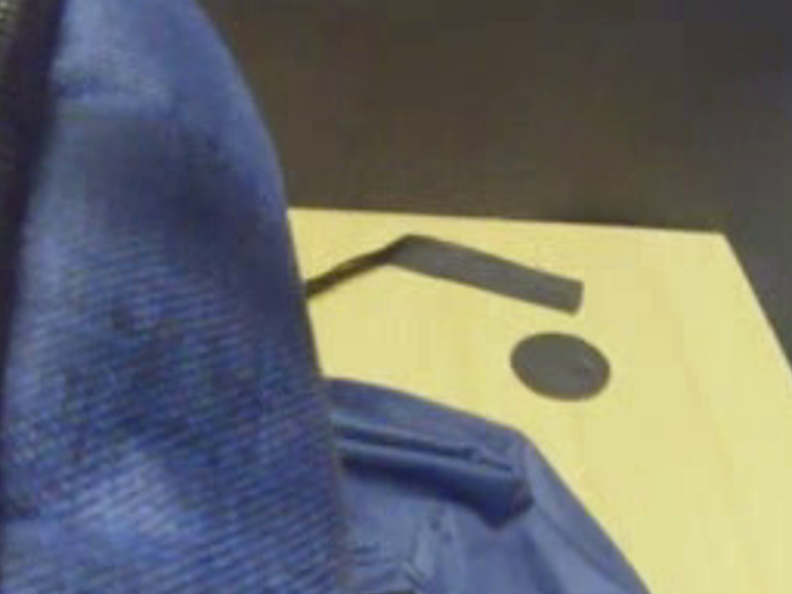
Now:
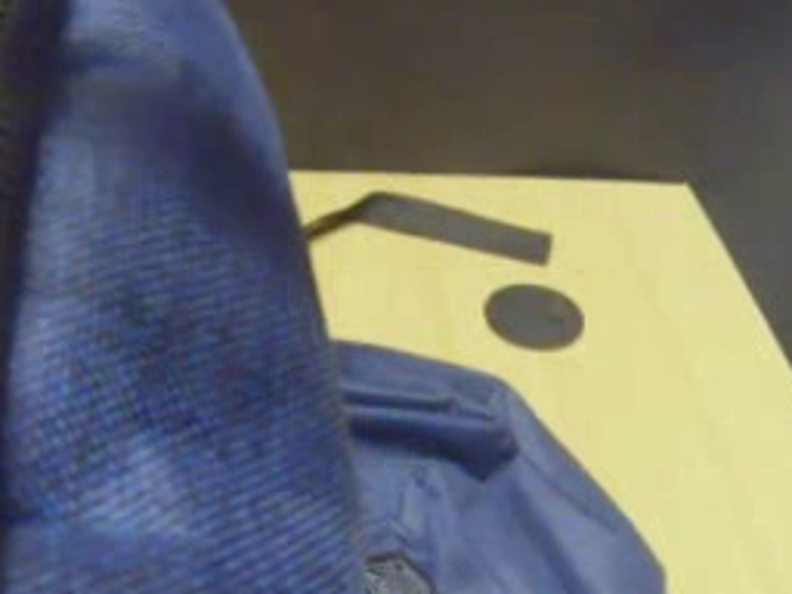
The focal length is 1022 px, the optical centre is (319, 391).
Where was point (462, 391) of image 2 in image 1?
[482, 441]
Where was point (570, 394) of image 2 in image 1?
[590, 447]
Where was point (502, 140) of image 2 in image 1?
[537, 186]
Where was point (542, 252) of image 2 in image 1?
[573, 300]
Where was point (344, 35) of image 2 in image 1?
[385, 77]
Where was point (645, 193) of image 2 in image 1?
[678, 242]
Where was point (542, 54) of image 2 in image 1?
[580, 99]
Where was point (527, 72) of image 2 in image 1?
[564, 118]
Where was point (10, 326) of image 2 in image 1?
on the gripper
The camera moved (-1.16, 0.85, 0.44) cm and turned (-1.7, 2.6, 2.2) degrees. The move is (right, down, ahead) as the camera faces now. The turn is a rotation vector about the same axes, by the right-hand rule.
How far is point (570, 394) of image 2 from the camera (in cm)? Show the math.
Same point in image 1: (590, 447)
Lens distortion: too large to triangulate
Depth by eye ≈ 51.9 cm
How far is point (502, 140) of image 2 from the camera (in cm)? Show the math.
Same point in image 1: (537, 186)
Lens distortion: too large to triangulate
Depth by eye ≈ 63.2 cm
